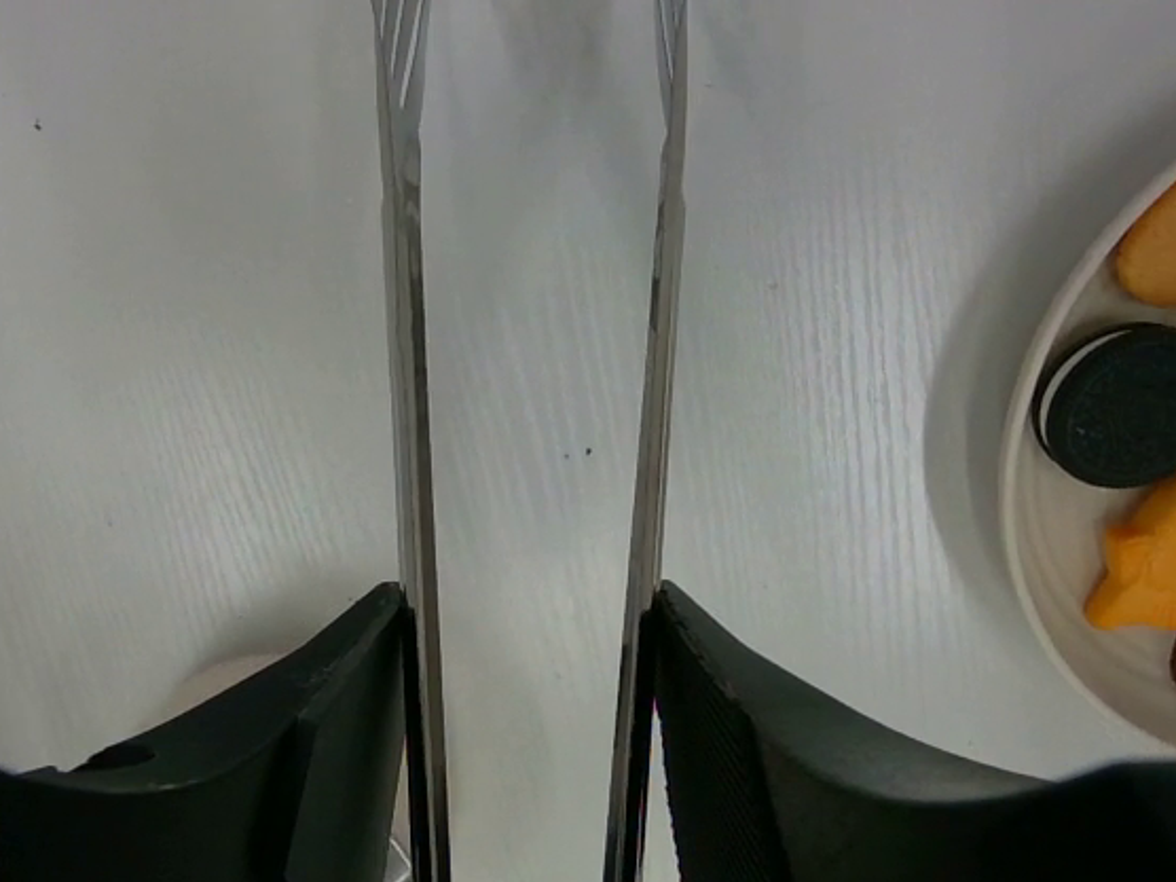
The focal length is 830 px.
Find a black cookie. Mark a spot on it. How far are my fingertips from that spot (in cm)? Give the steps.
Where the fingertips would meet: pixel (525, 603), depth ~ 14.9 cm
Black cookie: pixel (1109, 409), depth ~ 22.0 cm
Ahead = object depth - fingertip depth = 22.0 - 14.9 = 7.1 cm
Right of the fingertips ~ 15.8 cm
Down from the fingertips ~ -4.3 cm
Total distance = sqrt(ahead**2 + right**2 + down**2) = sqrt(7.1**2 + 15.8**2 + (-4.3)**2) = 17.8 cm
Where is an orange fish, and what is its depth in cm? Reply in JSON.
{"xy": [1141, 591], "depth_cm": 23.8}
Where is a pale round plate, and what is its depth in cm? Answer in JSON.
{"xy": [1052, 515], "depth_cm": 24.3}
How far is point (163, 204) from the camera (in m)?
0.240
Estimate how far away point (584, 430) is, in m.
0.251
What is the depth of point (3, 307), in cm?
25.1
